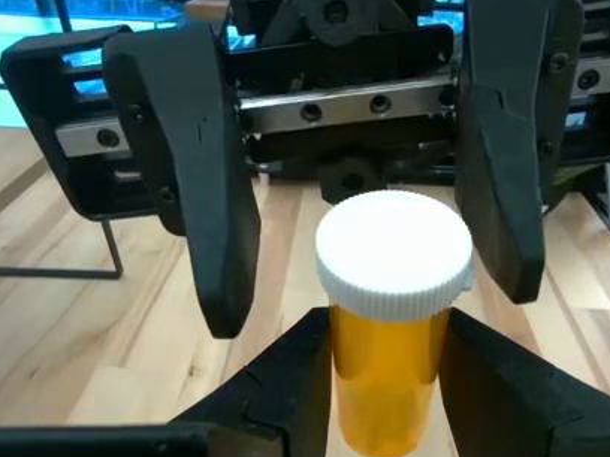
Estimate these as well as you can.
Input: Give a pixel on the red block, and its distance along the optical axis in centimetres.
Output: no red block visible
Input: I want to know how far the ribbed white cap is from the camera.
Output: ~7.9 centimetres
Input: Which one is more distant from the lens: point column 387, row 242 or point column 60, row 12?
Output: point column 60, row 12
